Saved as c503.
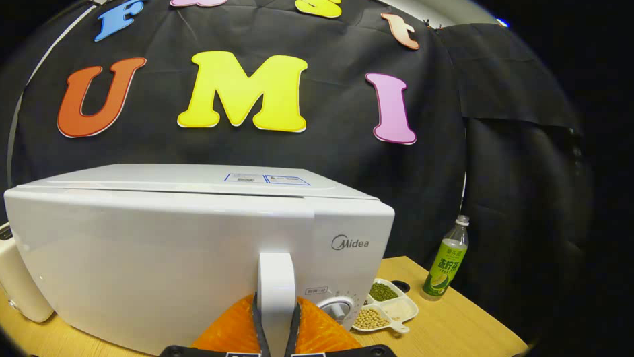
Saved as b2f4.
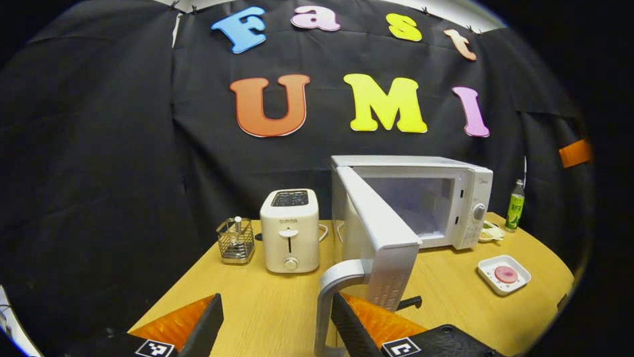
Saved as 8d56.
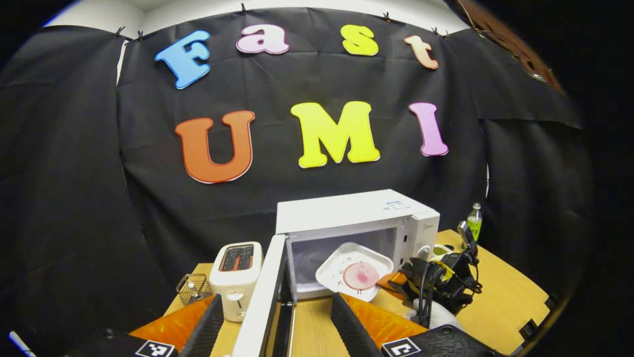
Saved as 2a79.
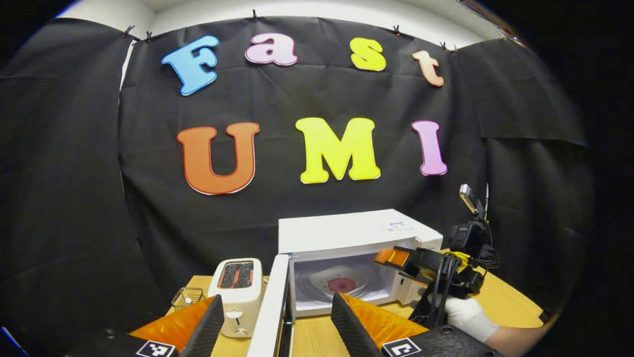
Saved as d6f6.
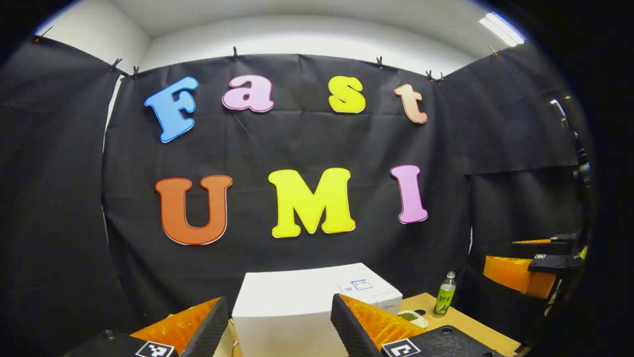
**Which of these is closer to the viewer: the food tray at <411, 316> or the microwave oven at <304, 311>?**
The microwave oven.

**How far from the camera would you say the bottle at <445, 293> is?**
548 mm.

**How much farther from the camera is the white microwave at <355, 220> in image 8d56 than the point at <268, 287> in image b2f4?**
109 mm.

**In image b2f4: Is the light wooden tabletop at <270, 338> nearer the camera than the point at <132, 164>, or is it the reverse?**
The light wooden tabletop at <270, 338>.

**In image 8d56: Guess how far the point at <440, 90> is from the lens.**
939 mm.

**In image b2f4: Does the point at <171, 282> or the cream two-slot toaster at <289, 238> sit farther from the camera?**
The point at <171, 282>.

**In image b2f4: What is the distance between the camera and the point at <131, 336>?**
42 mm.

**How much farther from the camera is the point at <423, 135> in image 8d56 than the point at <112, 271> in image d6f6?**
445 mm.

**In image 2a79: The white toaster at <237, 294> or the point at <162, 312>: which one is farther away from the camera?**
The point at <162, 312>.

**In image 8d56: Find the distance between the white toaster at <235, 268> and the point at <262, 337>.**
321 mm.

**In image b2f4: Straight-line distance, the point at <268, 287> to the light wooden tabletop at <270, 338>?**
147 mm.

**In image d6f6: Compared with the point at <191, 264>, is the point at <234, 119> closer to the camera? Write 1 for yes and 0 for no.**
0

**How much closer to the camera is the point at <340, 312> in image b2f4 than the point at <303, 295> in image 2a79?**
420 mm.

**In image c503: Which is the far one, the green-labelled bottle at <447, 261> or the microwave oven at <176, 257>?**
The green-labelled bottle.

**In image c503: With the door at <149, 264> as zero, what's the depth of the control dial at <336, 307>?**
38 mm.

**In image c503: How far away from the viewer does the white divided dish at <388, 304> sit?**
317 mm.

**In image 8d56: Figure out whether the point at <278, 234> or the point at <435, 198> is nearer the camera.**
The point at <278, 234>.

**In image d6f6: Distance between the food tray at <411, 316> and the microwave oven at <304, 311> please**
498 mm.

